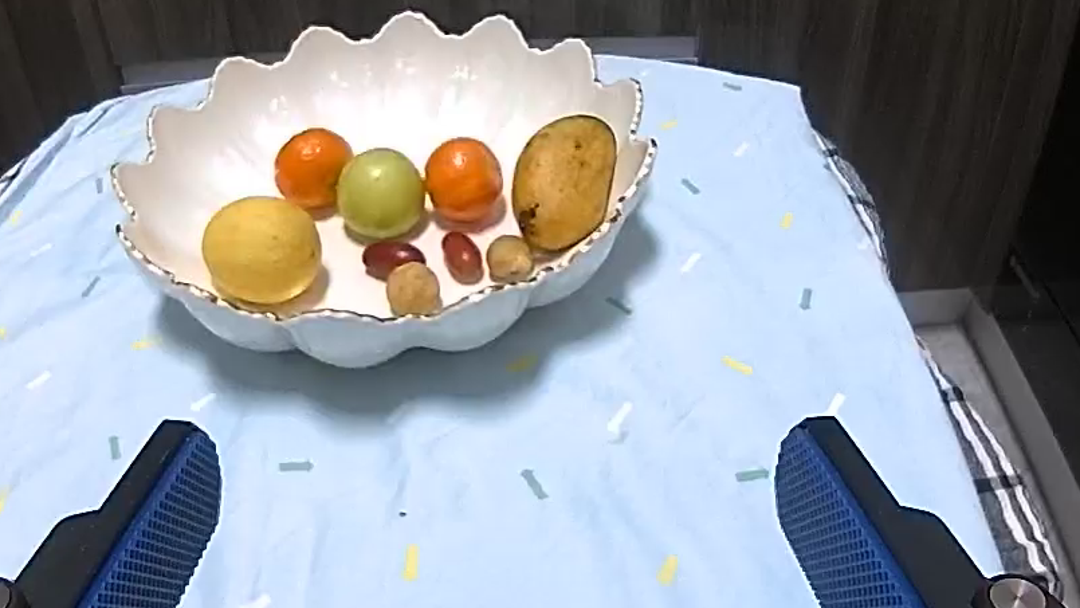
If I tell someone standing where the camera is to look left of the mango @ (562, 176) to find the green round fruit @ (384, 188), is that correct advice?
yes
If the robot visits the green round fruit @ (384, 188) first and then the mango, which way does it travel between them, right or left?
right
